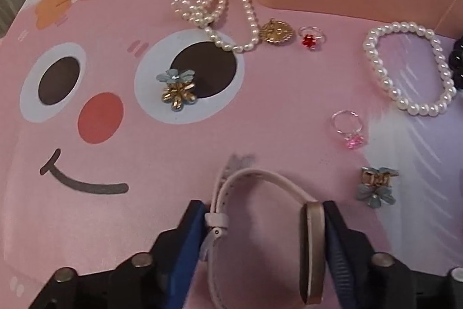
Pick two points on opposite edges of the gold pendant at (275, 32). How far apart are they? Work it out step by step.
Real size ≈ 2.3 cm
Edges: (261, 28), (294, 38)
Size in the image = √((294 - 261)² + (38 - 28)²) = 34 px
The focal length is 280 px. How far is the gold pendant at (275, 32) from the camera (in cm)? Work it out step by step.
Distance = focal length × real size / size in the image = 280 × 2.3 / 34 = 18.9 cm
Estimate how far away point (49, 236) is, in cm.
12.2
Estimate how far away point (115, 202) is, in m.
0.133
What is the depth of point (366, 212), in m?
0.132
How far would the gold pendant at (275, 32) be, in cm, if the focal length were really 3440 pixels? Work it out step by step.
Distance = focal length × real size / size in the image = 3440 × 2.3 / 34 = 232.7 cm
